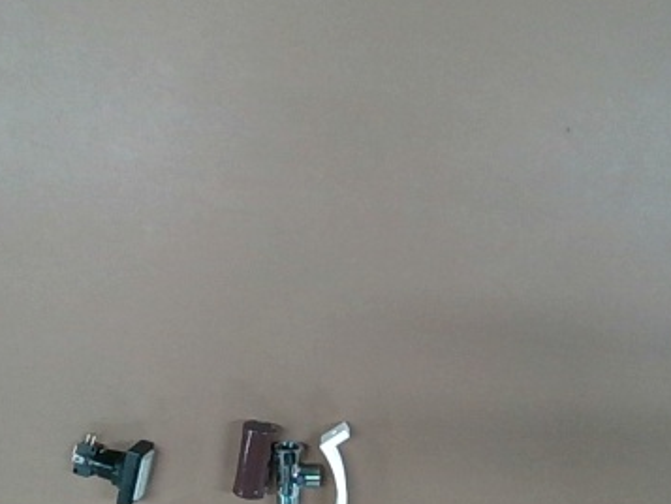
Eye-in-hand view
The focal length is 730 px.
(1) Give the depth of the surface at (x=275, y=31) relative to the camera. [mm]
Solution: Maybe 592 mm.
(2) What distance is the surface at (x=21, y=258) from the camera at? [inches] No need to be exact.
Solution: The depth is 23 in.
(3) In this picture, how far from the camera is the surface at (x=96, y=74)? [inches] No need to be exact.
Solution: Its depth is about 23 in.
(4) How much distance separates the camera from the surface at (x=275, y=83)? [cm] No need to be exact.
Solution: Somewhere near 59 cm.
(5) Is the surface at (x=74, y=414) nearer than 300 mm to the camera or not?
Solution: No.
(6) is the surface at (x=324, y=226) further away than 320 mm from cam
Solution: Yes.
